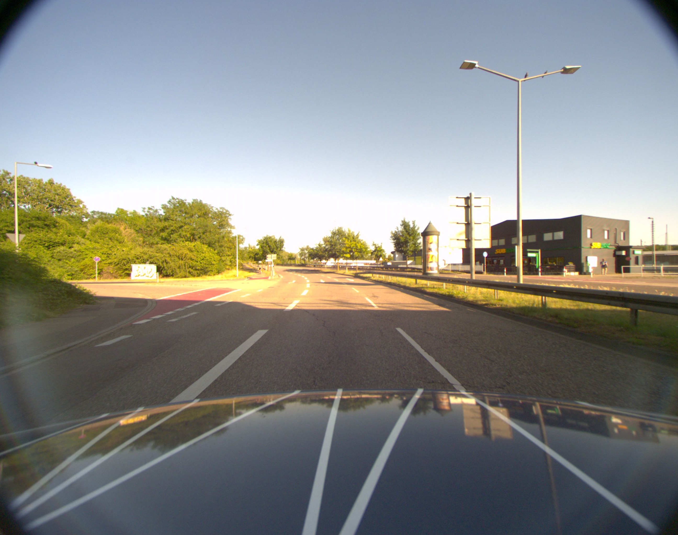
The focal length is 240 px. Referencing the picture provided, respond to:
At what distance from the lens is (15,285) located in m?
7.34

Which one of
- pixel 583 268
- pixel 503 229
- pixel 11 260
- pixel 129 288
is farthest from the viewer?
pixel 503 229

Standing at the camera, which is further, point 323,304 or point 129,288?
point 129,288

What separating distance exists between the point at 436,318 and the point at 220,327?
257 inches

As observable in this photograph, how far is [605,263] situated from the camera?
27407 millimetres

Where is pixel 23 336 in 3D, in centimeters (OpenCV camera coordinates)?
(-805, 169, 604)

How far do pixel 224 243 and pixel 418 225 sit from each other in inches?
1428

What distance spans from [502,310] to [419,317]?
2.47 metres

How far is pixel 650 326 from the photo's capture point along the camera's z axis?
16.5 feet

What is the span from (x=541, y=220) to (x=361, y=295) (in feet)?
112

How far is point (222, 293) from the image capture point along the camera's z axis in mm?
15809

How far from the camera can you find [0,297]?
6.74m

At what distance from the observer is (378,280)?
23.2m

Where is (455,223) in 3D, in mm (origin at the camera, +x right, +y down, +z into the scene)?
(6730, -2704, 13898)

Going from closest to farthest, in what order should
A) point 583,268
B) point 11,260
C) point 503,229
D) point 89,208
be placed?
point 11,260
point 583,268
point 503,229
point 89,208

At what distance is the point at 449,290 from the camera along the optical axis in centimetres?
1304

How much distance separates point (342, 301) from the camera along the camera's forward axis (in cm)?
1165

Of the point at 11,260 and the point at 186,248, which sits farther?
the point at 186,248

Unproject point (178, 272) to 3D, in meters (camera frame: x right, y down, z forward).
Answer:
(-23.84, 0.36, 35.12)

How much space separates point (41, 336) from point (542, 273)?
136 ft

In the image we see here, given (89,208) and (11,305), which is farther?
(89,208)

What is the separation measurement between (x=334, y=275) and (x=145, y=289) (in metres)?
24.3

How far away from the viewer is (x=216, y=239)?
142ft
